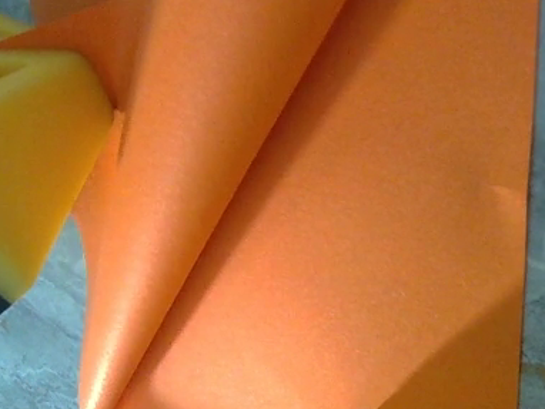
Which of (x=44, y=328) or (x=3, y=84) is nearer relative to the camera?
(x=3, y=84)

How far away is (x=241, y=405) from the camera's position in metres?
0.10

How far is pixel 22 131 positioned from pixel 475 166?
68 mm

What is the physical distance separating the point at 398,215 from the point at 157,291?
0.05m

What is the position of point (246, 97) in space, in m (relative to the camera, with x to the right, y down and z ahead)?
(-0.003, -0.015, 0.080)

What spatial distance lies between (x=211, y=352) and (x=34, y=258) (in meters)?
0.04

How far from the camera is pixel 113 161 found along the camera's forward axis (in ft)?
0.35

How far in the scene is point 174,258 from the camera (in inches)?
3.88

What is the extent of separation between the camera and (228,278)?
9.8cm

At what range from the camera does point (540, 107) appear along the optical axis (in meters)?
0.06

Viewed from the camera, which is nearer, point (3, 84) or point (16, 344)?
point (3, 84)

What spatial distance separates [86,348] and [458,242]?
87mm

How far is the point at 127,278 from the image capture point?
10.4 cm

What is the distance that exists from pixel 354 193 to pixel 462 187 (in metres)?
0.02

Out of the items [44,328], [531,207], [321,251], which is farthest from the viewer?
[44,328]

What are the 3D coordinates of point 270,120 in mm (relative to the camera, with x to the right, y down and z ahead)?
(0, -12, 83)

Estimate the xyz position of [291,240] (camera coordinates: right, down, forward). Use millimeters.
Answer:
(3, 6, 87)

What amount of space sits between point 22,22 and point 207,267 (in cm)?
6.7

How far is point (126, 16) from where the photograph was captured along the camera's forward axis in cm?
9.9

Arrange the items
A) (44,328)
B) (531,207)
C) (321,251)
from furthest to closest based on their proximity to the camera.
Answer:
(44,328) → (321,251) → (531,207)

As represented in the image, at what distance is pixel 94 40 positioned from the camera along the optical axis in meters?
0.10

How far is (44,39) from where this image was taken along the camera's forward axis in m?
0.10

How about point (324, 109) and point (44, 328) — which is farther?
point (44, 328)
